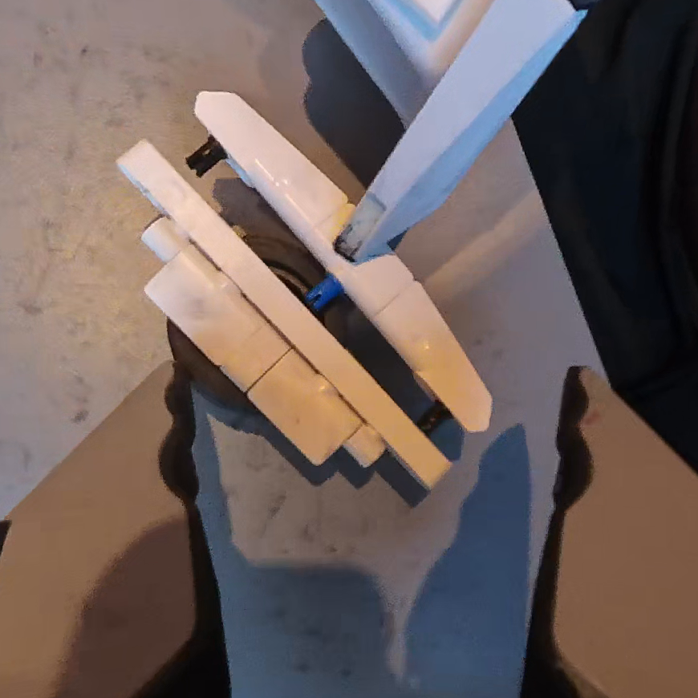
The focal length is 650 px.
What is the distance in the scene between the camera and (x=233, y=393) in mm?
158

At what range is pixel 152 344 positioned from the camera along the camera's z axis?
173 mm

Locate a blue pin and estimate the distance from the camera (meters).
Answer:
(319, 295), 0.156 meters

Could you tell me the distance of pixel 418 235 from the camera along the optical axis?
192 millimetres

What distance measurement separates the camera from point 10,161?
17.3 cm

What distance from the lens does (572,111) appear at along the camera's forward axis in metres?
0.307

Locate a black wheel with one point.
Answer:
(204, 388)

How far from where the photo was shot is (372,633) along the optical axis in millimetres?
173

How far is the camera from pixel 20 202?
0.563ft

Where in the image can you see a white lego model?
(275, 322)

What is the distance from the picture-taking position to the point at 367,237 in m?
0.149
